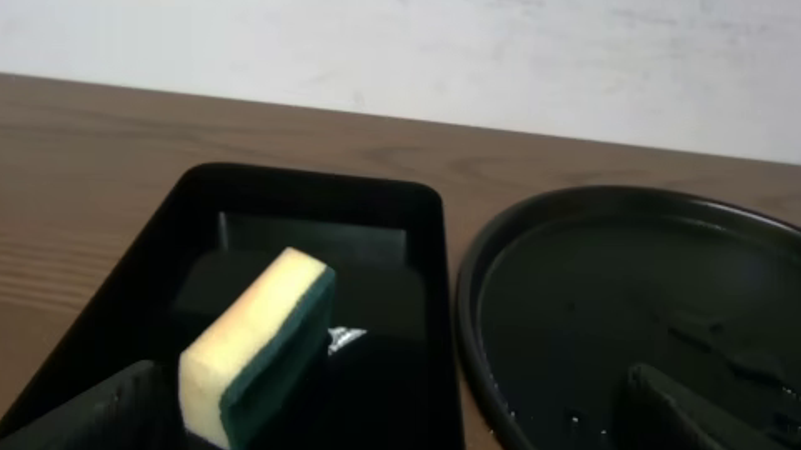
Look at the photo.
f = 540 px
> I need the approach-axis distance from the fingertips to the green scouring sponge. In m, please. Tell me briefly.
About 0.112 m, forward only.
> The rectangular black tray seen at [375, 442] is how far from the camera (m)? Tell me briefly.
Approximately 0.268 m.
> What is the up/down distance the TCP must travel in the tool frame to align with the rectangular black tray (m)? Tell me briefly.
A correction of 0.154 m down.
